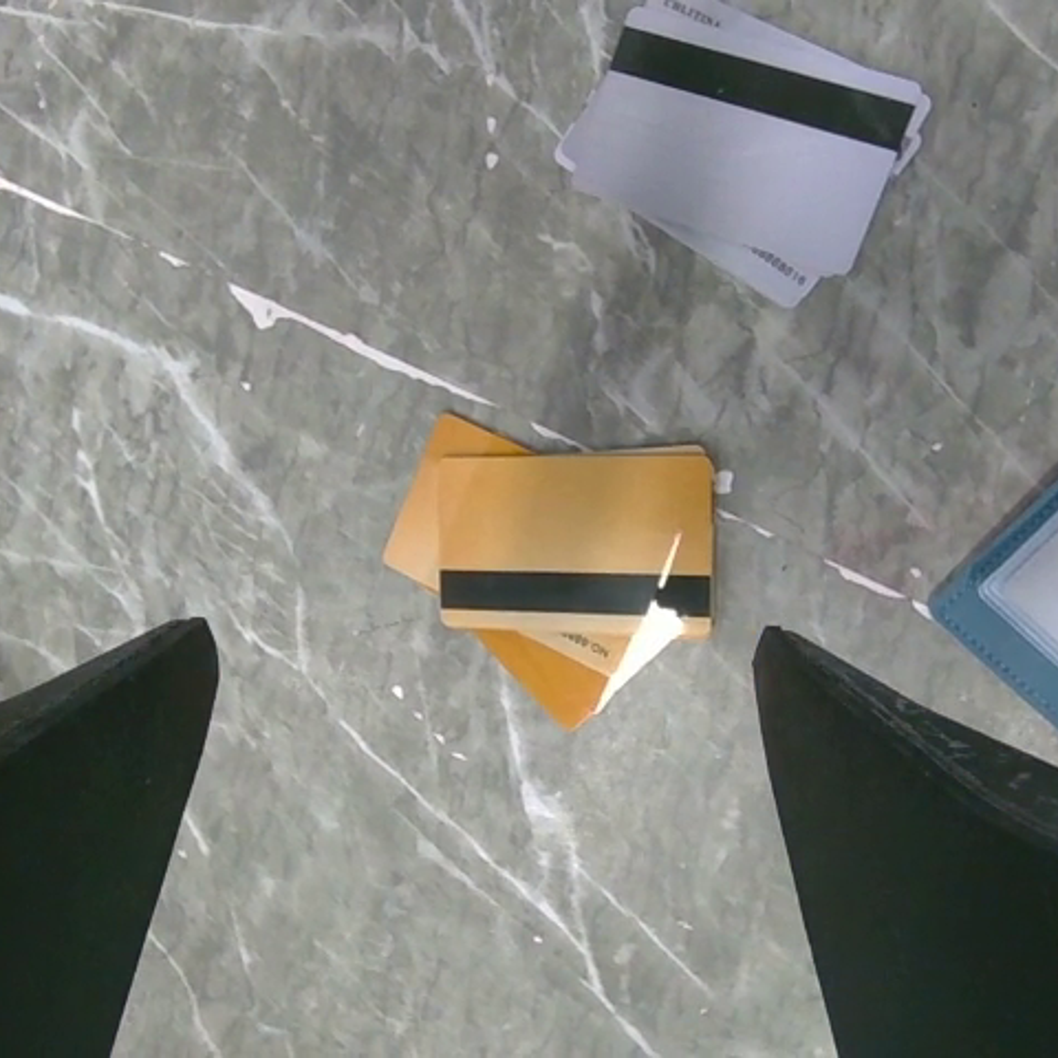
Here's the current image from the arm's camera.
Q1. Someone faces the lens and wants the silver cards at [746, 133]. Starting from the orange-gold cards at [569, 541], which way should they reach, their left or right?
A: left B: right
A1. A

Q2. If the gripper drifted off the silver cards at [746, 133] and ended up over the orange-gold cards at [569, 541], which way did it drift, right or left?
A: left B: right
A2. A

